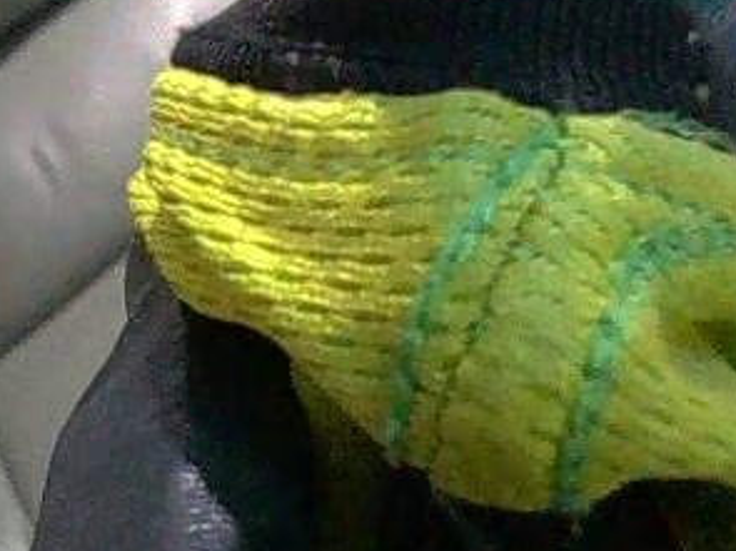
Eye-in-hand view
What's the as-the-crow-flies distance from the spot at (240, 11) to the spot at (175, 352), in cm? 2.5
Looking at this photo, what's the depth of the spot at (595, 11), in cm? 6.6
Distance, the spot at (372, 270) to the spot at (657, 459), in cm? 1.8
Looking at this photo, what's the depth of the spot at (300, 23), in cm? 6.6
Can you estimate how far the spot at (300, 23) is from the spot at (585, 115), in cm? 1.9
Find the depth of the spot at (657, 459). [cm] 5.8
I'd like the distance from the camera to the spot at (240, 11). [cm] 7.1
